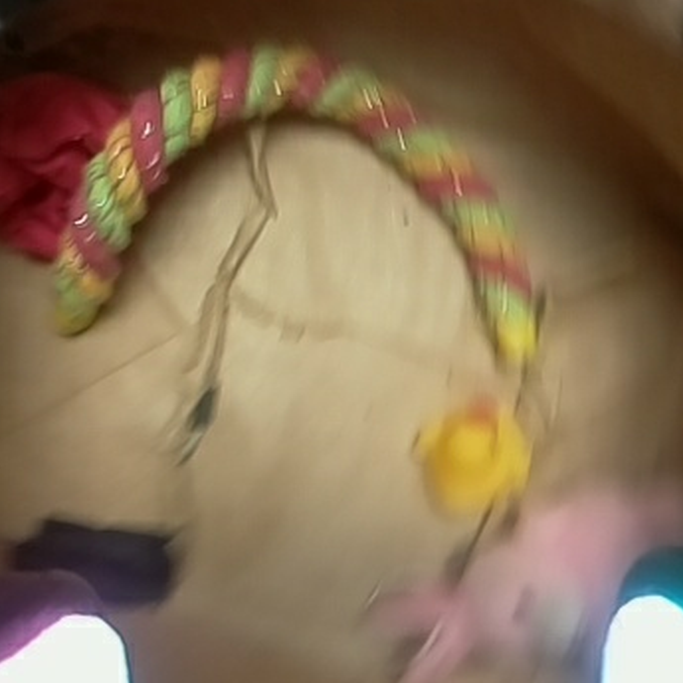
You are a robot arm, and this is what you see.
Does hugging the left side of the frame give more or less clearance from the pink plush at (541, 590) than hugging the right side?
more
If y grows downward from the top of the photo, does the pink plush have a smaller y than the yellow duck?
no
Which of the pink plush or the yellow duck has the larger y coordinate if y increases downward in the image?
the pink plush
